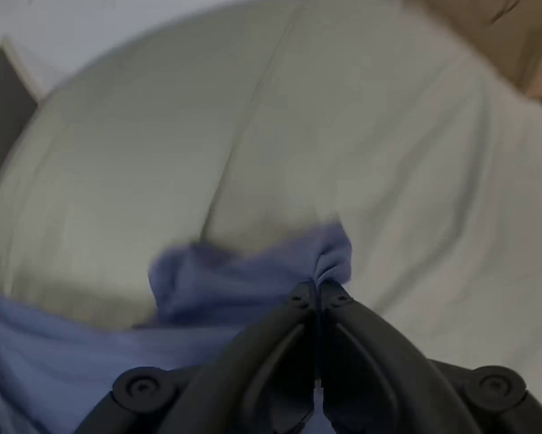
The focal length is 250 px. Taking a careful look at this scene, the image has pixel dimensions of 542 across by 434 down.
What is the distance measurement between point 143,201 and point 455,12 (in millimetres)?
601

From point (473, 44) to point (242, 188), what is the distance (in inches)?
17.68

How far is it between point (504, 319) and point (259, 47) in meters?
0.486

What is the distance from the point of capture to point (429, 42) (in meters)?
0.293

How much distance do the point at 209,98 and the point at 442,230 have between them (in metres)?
0.321

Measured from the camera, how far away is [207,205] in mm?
237

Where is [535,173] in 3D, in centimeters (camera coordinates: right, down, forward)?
(28.0, -3.5, 16.3)

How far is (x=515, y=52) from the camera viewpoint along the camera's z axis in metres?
0.175

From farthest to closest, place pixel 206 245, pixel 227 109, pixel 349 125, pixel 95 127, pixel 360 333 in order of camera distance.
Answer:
1. pixel 95 127
2. pixel 227 109
3. pixel 349 125
4. pixel 206 245
5. pixel 360 333

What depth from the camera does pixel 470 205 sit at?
174 mm

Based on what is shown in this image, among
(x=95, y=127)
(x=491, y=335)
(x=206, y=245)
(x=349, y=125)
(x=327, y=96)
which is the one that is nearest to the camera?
(x=491, y=335)

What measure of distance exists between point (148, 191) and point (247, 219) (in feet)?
0.425

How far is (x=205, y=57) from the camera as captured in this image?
38.8cm

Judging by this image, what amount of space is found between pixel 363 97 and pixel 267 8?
44.1 cm

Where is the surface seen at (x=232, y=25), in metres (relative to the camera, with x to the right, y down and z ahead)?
(-0.105, -0.417, 0.450)

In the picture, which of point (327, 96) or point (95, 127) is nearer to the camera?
point (327, 96)

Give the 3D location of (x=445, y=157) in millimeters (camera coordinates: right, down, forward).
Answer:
(169, -54, 199)

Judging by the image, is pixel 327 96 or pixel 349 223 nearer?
pixel 349 223

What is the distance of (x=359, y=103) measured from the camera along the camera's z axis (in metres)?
0.254

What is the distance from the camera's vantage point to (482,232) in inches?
6.38

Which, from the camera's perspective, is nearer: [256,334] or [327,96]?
[256,334]

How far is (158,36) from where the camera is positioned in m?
0.549

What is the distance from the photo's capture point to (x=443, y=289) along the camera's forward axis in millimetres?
156
